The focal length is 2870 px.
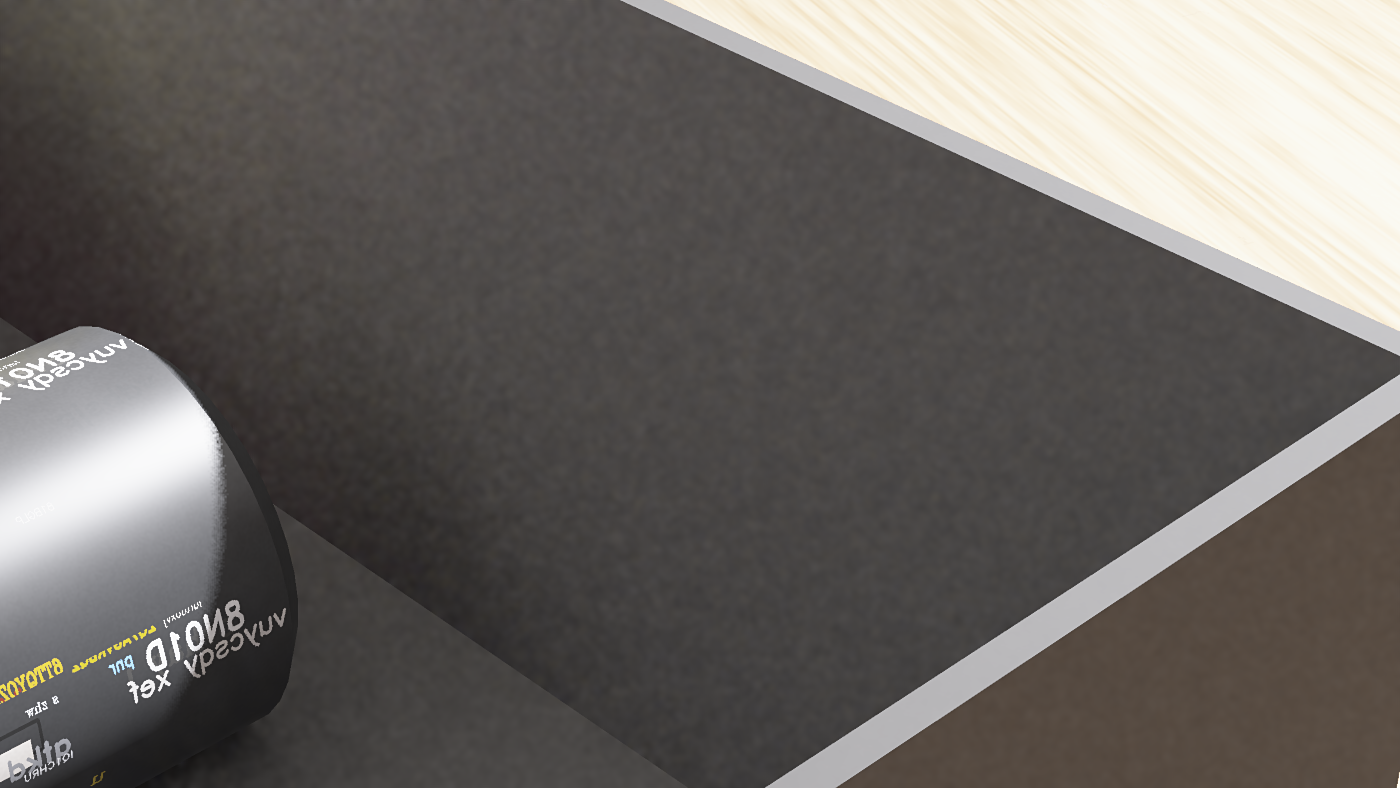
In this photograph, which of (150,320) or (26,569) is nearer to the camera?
(26,569)

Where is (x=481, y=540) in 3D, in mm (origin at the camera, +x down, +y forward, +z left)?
(30, 596, 45)

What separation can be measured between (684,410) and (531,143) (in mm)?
57

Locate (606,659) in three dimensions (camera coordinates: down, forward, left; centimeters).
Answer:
(5.4, 57.9, 1.9)

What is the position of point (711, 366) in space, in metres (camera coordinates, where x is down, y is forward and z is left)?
(-0.005, 0.516, -0.002)

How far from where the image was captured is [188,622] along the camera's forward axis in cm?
53.1

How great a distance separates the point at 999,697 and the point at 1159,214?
455 mm

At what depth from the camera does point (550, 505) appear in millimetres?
572

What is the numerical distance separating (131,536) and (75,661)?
25 millimetres

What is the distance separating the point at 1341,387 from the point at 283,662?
9.07 inches

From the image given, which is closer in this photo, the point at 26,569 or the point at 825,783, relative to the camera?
the point at 825,783

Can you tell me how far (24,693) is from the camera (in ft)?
1.672

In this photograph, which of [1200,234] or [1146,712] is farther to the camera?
[1200,234]

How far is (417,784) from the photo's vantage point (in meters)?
0.576

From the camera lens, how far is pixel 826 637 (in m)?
0.522

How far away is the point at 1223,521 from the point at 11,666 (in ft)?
0.782

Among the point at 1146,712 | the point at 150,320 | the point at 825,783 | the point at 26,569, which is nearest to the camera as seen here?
the point at 825,783

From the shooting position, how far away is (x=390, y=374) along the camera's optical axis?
597 millimetres

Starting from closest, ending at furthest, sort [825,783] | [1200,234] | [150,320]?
[825,783]
[150,320]
[1200,234]

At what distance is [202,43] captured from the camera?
0.601 meters

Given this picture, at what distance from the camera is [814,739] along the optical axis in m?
0.537

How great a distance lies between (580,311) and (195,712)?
10.5 cm

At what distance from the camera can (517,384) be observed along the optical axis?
1.850 ft
